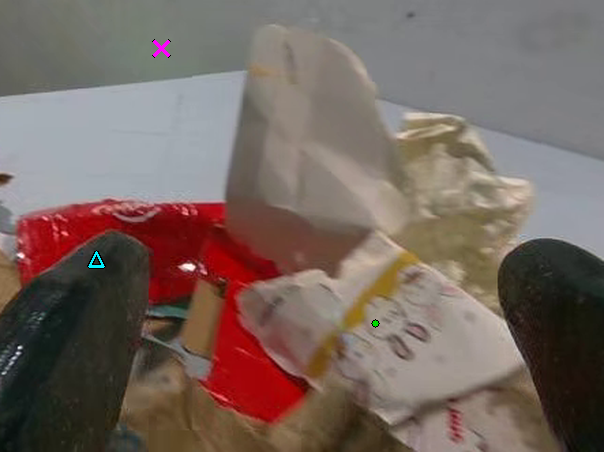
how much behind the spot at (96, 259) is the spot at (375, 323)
Close to 0.117m.
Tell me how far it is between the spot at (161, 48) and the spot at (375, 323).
It comes to 0.877m.
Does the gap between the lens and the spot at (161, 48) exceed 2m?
no
